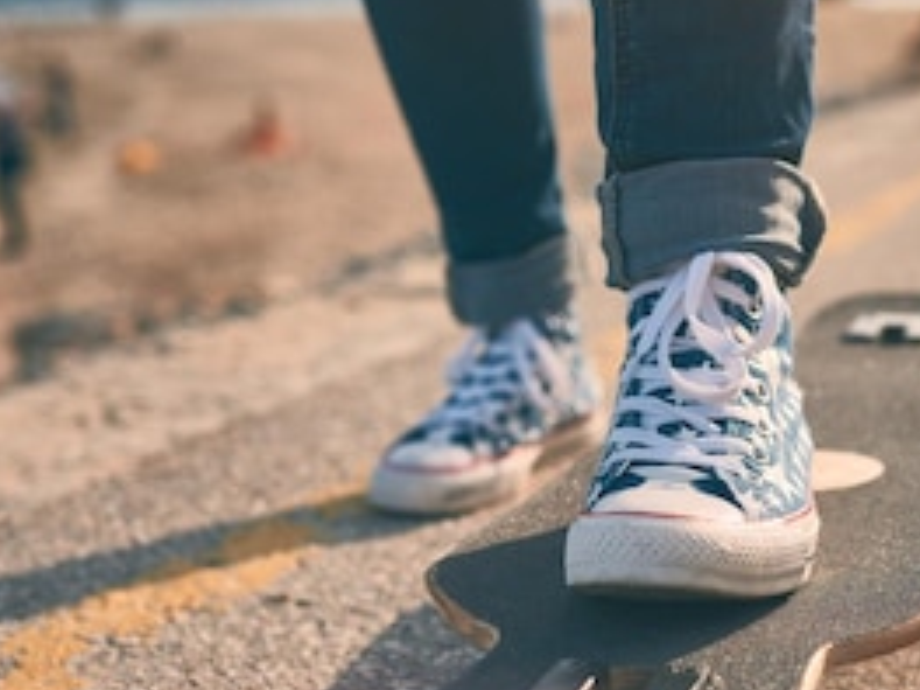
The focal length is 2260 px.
From the image, the width of the sneaker located at x=701, y=446 is estimated at 80 millimeters.
Depth comparison of the longboard and the rolled jeans cuff located at x=708, y=215: the farther is the rolled jeans cuff.
